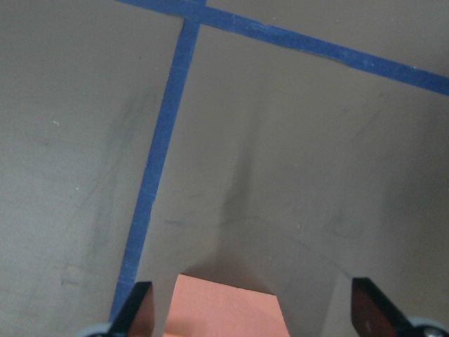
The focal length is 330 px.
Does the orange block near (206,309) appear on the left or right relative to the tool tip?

left

